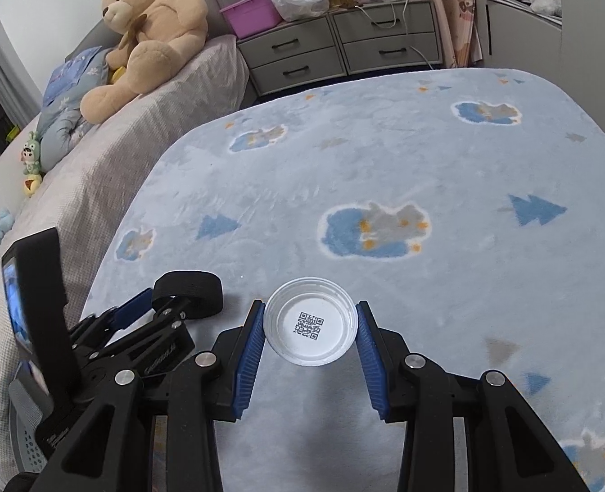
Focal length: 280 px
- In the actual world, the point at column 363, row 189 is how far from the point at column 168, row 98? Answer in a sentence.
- The 3D distance between the point at column 363, row 189 and the point at column 168, row 98 comes to 30.7 inches.
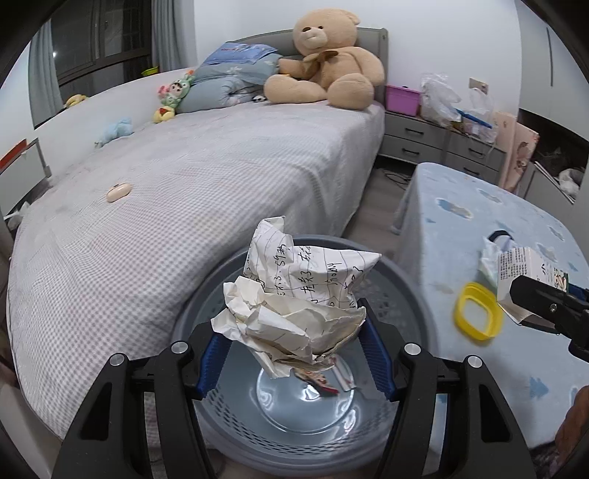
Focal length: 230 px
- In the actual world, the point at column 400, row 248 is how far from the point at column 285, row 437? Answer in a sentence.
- The 3D distance between the point at column 400, row 248 and the point at column 285, row 437 comes to 18.4 inches.
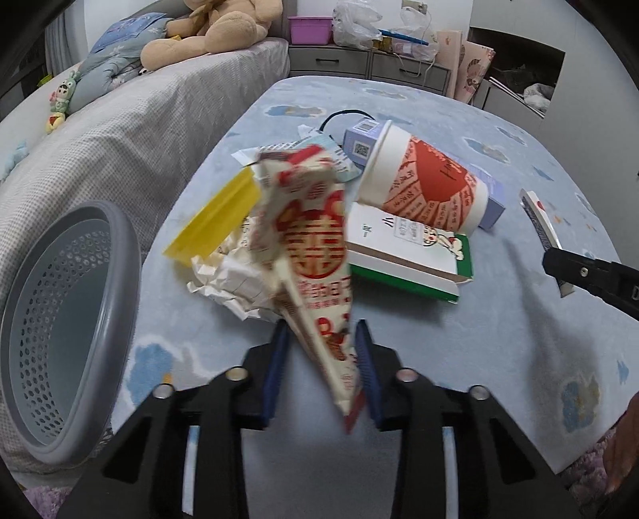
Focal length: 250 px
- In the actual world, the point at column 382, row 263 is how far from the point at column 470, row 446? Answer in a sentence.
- The 3D distance between the point at column 382, row 263 and the point at column 470, row 446 comes to 3.7 inches.
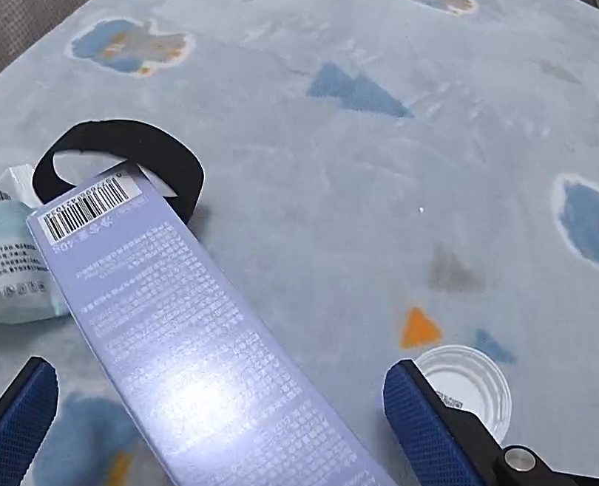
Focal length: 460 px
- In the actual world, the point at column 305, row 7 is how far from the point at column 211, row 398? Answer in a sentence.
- The 3D distance between the point at column 305, row 7 and the point at column 211, row 398 comes to 10.0 inches.
